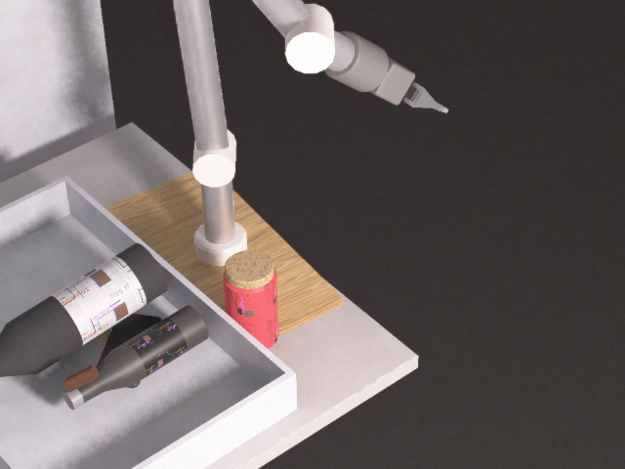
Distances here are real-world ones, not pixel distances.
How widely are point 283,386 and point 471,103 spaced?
2281 mm

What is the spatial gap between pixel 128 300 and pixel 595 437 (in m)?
1.451

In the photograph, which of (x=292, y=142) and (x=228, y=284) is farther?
(x=292, y=142)

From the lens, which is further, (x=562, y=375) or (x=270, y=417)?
(x=562, y=375)

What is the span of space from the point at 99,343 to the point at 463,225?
1.742m

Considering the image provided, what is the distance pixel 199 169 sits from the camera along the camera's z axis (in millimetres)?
2186

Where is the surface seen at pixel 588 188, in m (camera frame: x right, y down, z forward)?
(0.751, -0.126, 3.862)

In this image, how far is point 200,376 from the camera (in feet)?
6.970

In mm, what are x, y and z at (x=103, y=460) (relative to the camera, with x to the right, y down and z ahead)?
(-296, 319, 2004)

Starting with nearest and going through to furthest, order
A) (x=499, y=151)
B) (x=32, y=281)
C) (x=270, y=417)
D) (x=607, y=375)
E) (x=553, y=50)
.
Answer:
(x=270, y=417)
(x=32, y=281)
(x=607, y=375)
(x=499, y=151)
(x=553, y=50)

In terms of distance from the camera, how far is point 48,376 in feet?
6.982

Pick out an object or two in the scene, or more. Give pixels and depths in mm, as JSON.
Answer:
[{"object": "block", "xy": [81, 378], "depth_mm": 2015}, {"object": "bottle", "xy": [144, 355], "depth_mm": 2074}]

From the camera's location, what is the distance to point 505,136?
404.2cm

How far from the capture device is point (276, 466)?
3.142 meters

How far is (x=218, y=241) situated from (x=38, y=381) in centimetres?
37.5

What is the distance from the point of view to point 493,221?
376.2 centimetres

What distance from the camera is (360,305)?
352.6cm

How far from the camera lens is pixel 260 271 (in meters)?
2.082
